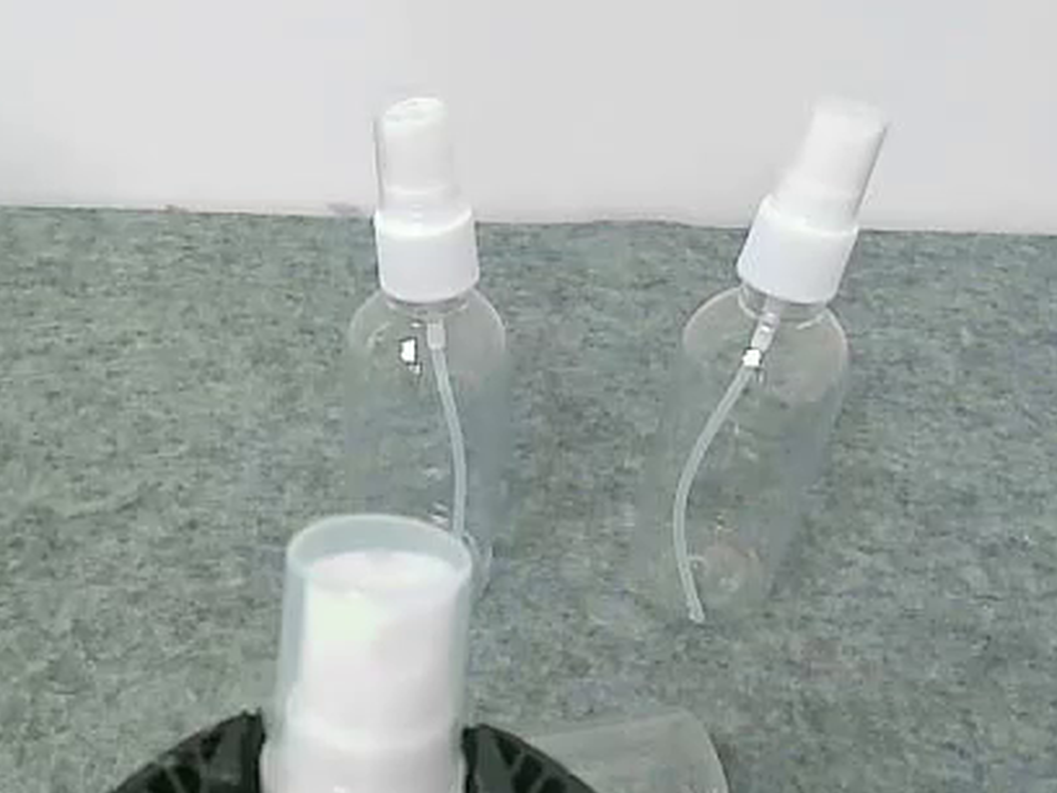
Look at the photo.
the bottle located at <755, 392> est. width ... 34 mm.
